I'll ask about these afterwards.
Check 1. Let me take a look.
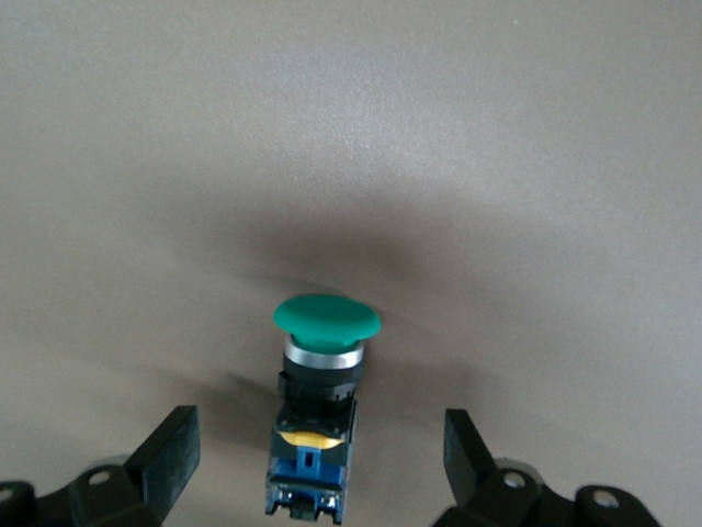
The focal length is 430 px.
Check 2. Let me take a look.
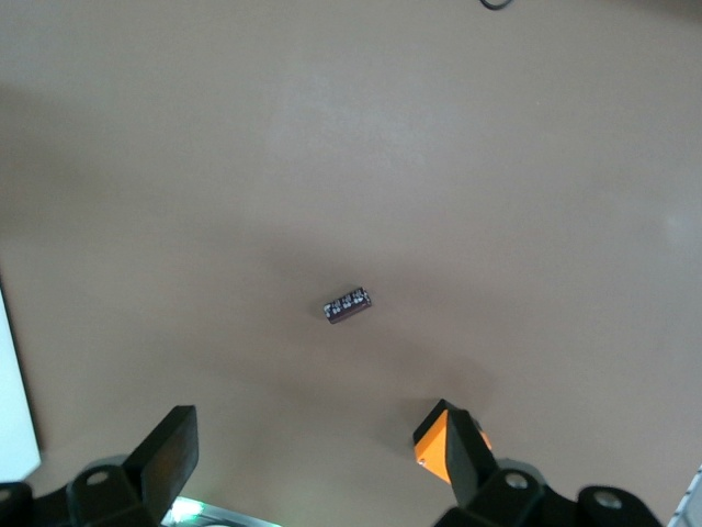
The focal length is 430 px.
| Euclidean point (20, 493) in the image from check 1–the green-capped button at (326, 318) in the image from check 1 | 9.3 centimetres |
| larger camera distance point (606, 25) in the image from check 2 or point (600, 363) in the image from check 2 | point (600, 363) in the image from check 2 |
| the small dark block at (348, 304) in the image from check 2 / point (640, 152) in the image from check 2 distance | 43.7 centimetres |
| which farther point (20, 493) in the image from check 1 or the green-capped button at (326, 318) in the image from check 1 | the green-capped button at (326, 318) in the image from check 1 |
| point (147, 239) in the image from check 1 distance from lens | 17.5 centimetres |
